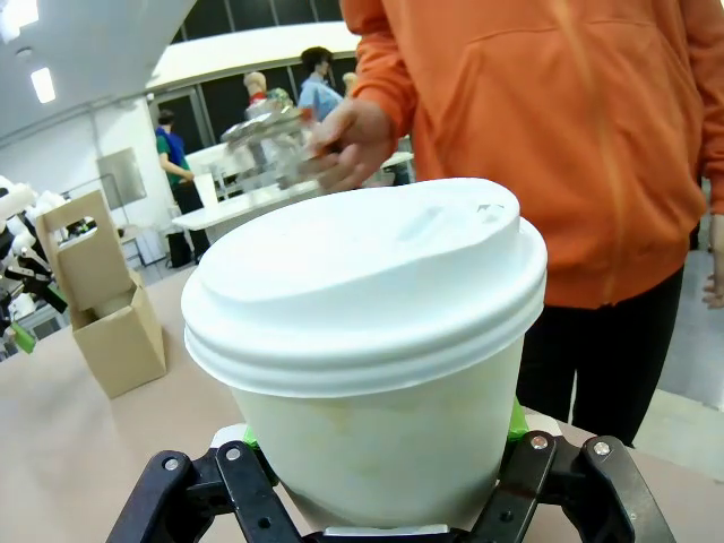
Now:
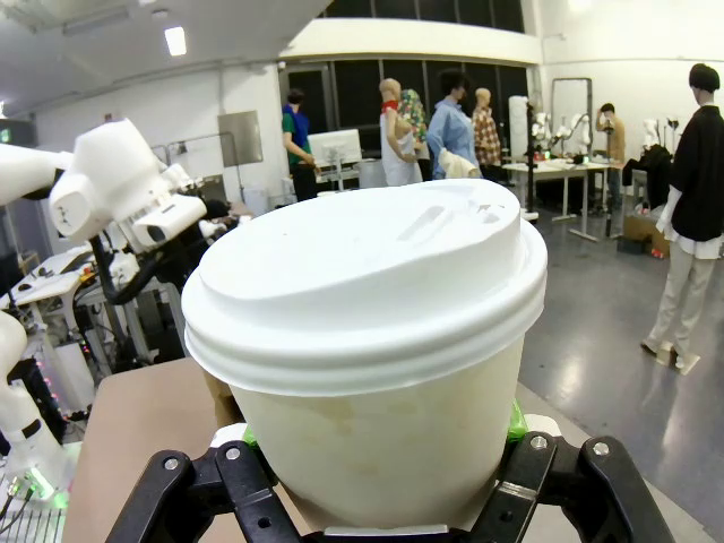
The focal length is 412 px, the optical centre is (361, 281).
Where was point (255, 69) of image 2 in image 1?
[125, 106]
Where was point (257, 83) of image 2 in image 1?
[129, 119]
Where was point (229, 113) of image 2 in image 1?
[106, 155]
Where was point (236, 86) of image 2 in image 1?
[110, 126]
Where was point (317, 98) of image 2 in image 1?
[189, 123]
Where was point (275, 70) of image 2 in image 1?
[145, 103]
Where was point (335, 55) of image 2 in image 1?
[201, 77]
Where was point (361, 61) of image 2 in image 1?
[227, 78]
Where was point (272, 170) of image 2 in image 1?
[157, 203]
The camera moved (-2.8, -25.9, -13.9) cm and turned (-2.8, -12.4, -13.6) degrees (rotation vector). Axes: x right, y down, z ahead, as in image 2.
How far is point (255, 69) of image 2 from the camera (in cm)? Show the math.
In image 1: (125, 106)
Lens distortion: too large to triangulate
Estimated depth: about 569.4 cm
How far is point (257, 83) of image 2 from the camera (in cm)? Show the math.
In image 1: (129, 119)
Lens distortion: too large to triangulate
Estimated depth: about 577.7 cm
